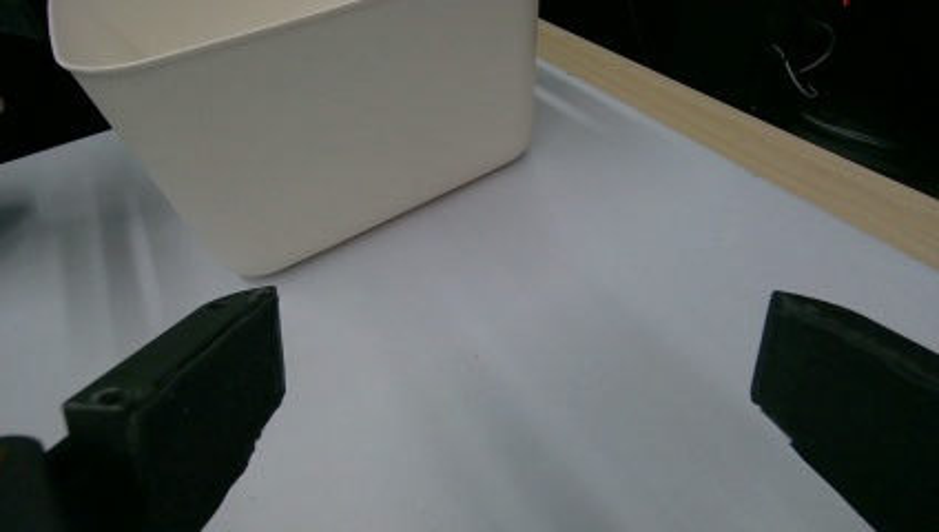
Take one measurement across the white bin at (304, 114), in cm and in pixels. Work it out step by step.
Physical size ≈ 24.3 cm
Opposite edges: (122, 137), (528, 137)
Size in pixels = 528 - 122 = 406 px
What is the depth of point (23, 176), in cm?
41.1
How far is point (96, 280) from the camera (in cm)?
32.3
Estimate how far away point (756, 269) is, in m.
0.285
